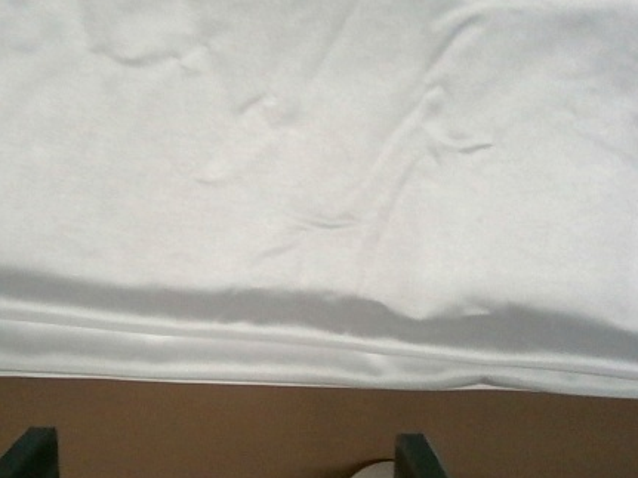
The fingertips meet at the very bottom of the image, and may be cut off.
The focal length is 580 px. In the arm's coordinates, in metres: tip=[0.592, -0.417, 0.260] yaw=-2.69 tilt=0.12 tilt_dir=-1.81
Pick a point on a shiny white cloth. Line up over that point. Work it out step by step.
Shiny white cloth: pixel (126, 130)
Spot straight below the gripper: (224, 329)
Gap right in the picture: about -0.067 m
Gap up in the picture: about 0.145 m
Picture right, in the arm's axes = (cos(yaw), sin(yaw)) = (cos(-2.69), sin(-2.69)) = (-0.900, -0.436)
Picture up, in the arm's axes = (-sin(yaw), cos(yaw)) = (0.436, -0.900)
Move = gap right * picture right + gap up * picture up = -0.067 * (-0.900, -0.436) + 0.145 * (0.436, -0.900) = (0.124, -0.101) m
Goal = tip + move = (0.592, -0.417) + (0.124, -0.101) = (0.716, -0.518) m
Length of the move = sqrt(0.124^2 + (-0.101)^2) = 0.160 m
Lined up already (within 0.02 m)? 0.160 >= 0.02, so no
